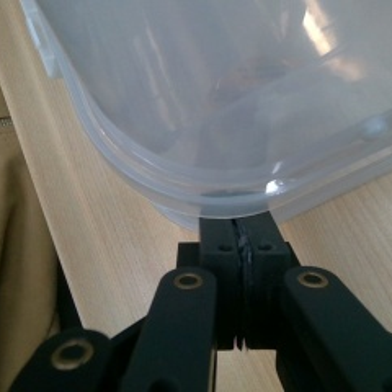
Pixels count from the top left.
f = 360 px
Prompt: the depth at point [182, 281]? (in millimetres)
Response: Around 72mm.

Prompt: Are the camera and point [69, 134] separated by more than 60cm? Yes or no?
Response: No.

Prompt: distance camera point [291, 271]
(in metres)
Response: I'd estimate 0.073m.

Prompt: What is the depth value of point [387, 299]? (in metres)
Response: That's 0.192m.

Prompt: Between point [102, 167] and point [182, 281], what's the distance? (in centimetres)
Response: About 18.0cm apart.

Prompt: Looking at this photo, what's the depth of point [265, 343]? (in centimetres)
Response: 8.0cm.

